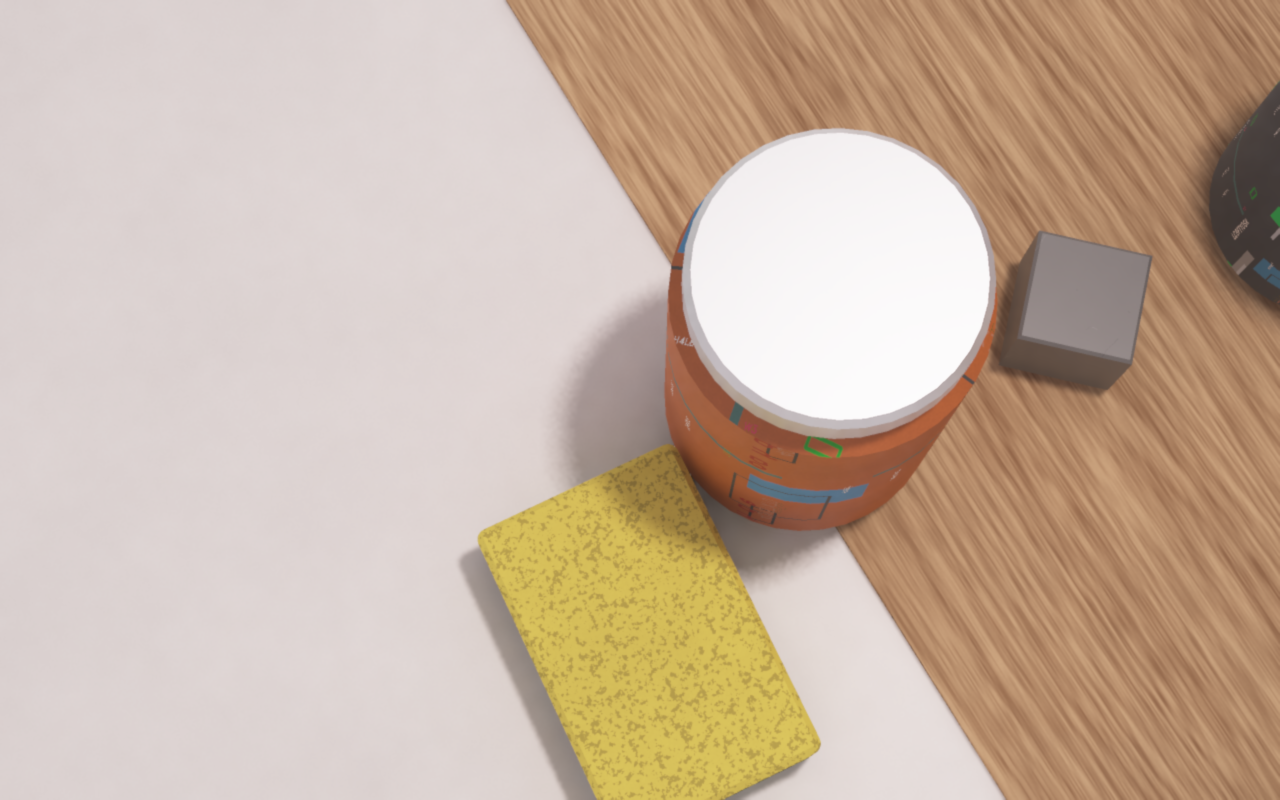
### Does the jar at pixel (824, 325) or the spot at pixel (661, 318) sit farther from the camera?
It's the spot at pixel (661, 318).

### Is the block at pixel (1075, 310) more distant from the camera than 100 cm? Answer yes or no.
No

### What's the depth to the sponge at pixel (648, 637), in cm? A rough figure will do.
Around 59 cm.

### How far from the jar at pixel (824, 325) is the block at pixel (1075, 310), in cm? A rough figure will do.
Looks like 14 cm.

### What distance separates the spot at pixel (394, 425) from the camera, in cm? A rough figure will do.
Somewhere near 63 cm.

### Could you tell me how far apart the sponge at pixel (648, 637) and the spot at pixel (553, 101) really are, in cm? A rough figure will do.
approx 18 cm

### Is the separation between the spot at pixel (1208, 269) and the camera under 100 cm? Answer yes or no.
Yes

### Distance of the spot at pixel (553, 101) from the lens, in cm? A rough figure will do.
Maybe 66 cm.

